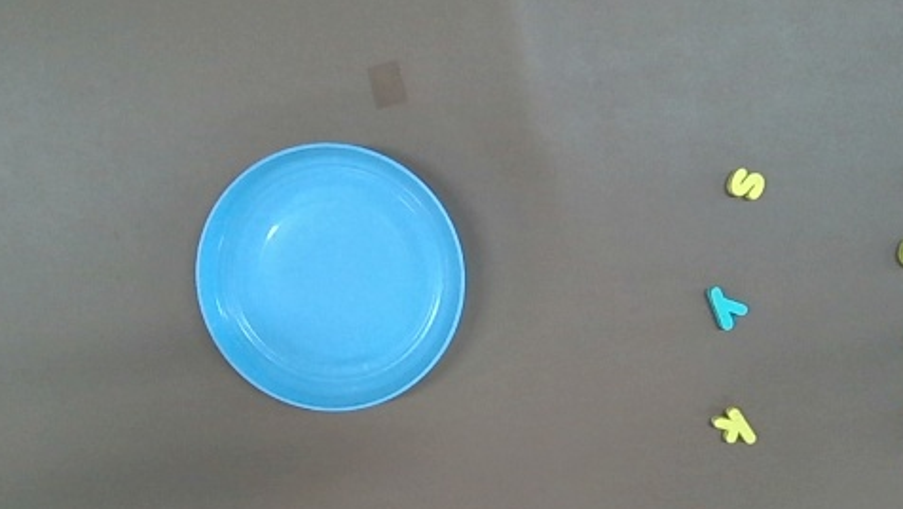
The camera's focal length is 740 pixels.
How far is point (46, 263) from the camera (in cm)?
56.5
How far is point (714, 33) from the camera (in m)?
0.528
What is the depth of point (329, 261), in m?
0.557
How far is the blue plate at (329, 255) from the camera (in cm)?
54.6
